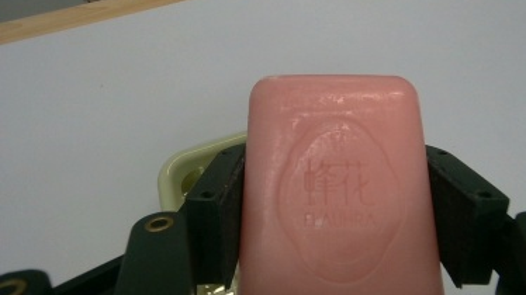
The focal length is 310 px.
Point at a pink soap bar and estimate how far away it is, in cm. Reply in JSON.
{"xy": [341, 254], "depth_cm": 7.4}
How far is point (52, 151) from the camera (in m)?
0.22
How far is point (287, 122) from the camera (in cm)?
8.3
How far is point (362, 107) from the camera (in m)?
0.09
